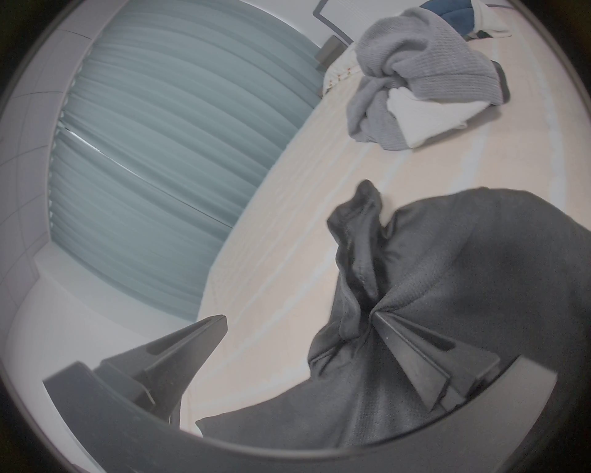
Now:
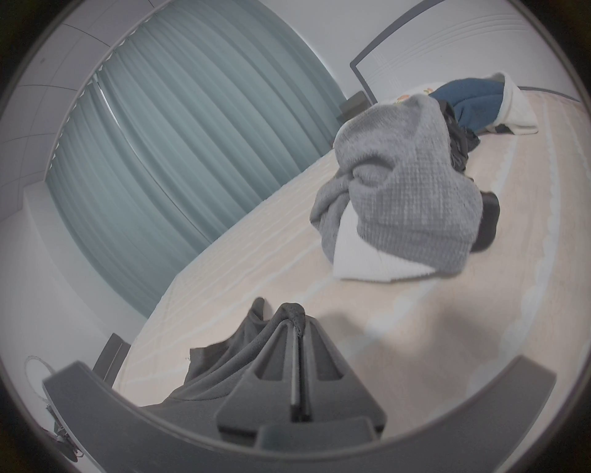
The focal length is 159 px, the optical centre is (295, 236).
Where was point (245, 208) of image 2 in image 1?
[255, 182]
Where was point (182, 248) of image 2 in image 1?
[207, 242]
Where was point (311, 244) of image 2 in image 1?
[360, 151]
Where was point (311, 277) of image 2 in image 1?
[381, 167]
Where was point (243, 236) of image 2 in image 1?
[270, 198]
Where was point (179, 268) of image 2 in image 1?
[209, 263]
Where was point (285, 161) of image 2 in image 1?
[281, 125]
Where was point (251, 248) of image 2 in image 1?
[288, 196]
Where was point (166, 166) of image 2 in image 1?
[165, 170]
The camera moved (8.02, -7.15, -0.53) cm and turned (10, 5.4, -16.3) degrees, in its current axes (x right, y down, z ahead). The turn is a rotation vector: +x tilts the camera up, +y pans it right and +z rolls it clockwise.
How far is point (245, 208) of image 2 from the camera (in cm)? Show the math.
Match in image 1: (255, 182)
Lens distortion: small
Corrected for the turn = (255, 182) rotated by (-10, -5.4, 16.3) degrees = (254, 200)
Shift in x = 254 - 245 = 9 px, too small to triangulate
Depth ≈ 129.5 cm
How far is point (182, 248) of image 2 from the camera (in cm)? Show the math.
Match in image 1: (207, 242)
Lens distortion: too large to triangulate
Depth ≈ 132.2 cm
